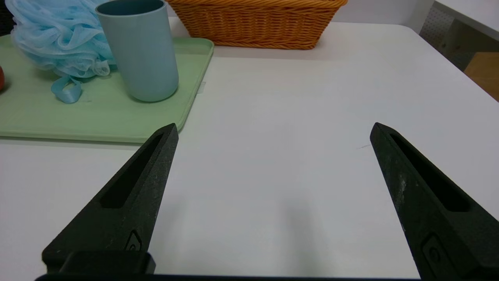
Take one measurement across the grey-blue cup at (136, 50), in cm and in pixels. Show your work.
Actual span ≈ 6.4 cm
Edges: (113, 54), (173, 44)
Span in the image = √((173 − 113)² + (54 − 44)²) = 61 px
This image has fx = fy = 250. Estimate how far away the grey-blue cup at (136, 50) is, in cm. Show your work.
Depth = focal length × actual span / span in the image = 250 × 6.4 / 61 = 26.2 cm
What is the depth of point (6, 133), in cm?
26.2
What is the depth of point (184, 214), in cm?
20.4
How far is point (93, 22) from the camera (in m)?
0.322
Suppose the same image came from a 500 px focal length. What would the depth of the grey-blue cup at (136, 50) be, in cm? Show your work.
Depth = focal length × actual span / span in the image = 500 × 6.4 / 61 = 52.5 cm
